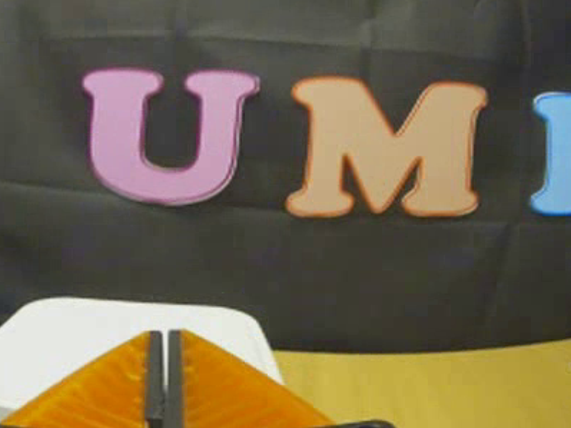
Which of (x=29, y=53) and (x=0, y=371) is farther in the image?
(x=29, y=53)

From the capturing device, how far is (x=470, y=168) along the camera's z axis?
764mm

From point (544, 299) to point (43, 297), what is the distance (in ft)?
3.240

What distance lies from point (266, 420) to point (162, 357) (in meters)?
0.044

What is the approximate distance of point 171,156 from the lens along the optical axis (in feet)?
2.441

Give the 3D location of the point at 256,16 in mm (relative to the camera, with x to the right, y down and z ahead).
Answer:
(-37, -390, 723)

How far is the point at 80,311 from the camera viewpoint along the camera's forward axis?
1.213ft

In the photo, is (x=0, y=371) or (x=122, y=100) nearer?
(x=0, y=371)

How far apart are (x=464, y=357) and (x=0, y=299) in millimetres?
898

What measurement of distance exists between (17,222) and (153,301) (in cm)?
30.7

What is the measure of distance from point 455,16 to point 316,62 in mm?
296

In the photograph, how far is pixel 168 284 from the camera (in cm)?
78.6

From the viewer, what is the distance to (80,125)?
729mm

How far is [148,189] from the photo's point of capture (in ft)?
2.466

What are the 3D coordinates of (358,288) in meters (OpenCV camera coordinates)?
(0.135, 0.152, 0.799)

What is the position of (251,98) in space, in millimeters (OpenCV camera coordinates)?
(-54, -219, 730)

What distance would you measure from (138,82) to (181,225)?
295 mm

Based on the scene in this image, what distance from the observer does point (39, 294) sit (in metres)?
0.755

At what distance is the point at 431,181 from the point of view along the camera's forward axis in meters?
0.766

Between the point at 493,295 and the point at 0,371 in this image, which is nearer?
the point at 0,371

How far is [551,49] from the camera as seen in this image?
2.390 ft
